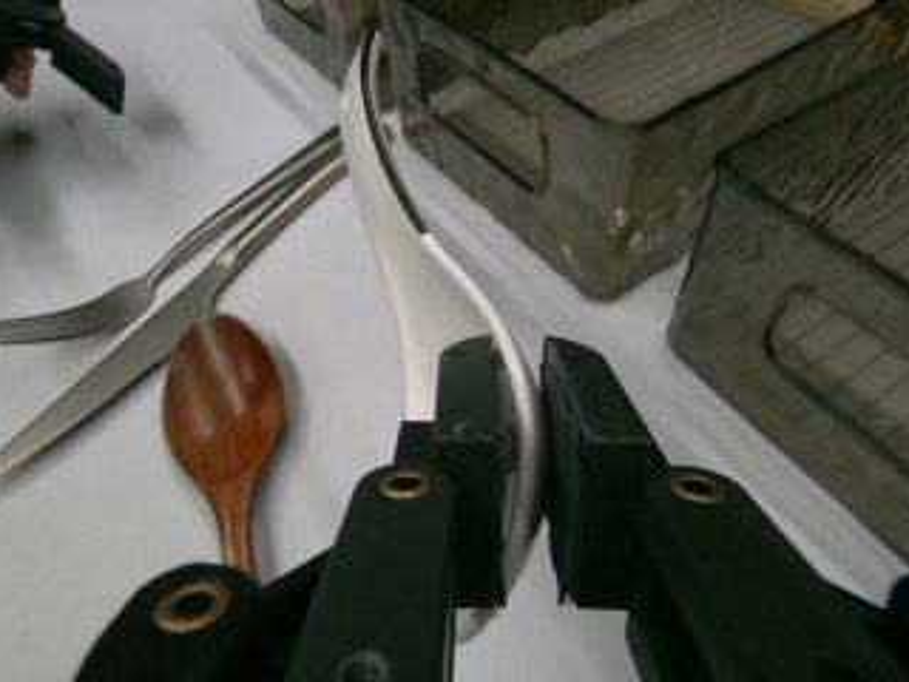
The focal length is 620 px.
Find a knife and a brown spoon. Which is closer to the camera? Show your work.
Knife: at (143, 350), depth ~ 23.5 cm
Brown spoon: at (222, 393), depth ~ 20.4 cm
Comparison: 20.4 < 23.5
Closer: brown spoon
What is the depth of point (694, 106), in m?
0.18
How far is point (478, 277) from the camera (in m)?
0.25
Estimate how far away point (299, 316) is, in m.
0.25
